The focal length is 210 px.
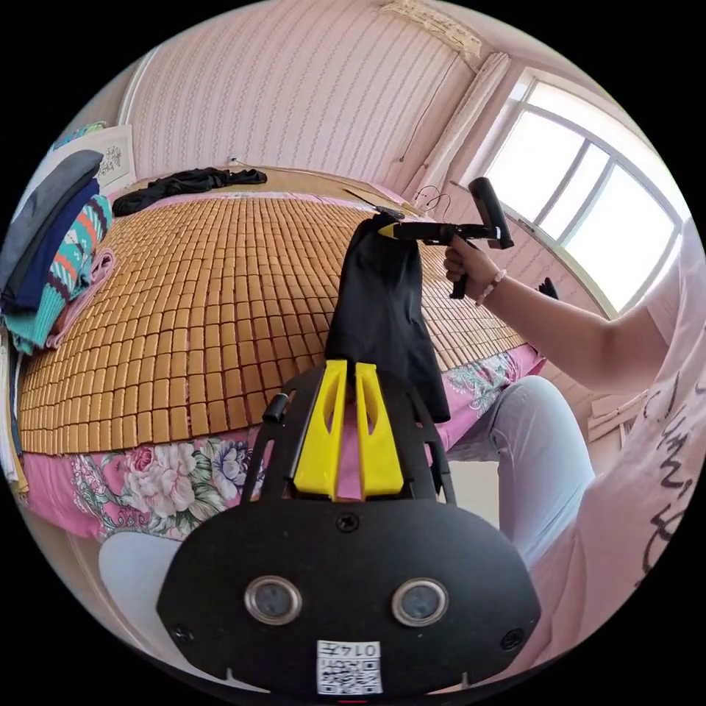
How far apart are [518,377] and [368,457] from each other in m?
0.659

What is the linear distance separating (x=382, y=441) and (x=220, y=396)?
229mm

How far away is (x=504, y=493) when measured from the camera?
0.279m

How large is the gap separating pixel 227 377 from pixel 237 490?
137 mm

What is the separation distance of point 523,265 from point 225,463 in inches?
79.83

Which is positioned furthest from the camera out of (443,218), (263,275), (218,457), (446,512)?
(443,218)

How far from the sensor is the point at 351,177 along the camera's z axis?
4.903 feet

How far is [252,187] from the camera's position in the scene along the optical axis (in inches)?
28.17

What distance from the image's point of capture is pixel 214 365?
9.35 inches

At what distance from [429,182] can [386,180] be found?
442 millimetres

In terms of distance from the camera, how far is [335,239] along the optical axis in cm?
55.1

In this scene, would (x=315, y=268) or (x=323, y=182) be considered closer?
(x=315, y=268)

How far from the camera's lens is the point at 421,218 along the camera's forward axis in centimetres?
117.8

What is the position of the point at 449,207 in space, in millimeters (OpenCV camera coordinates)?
(950, -1541, 1616)

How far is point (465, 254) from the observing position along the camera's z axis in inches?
10.39

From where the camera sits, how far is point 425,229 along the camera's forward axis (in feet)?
0.854

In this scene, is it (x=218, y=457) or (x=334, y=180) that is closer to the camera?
(x=218, y=457)

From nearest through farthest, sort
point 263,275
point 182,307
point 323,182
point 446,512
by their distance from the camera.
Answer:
point 446,512 < point 182,307 < point 263,275 < point 323,182

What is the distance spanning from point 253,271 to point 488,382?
21.89 inches

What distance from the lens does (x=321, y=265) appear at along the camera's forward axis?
449 millimetres

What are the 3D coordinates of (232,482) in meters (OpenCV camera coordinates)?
(-0.133, 0.132, 0.177)

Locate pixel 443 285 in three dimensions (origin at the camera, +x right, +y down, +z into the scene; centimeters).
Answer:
(27.6, -23.5, 59.4)

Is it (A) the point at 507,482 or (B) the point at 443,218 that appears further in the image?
(B) the point at 443,218
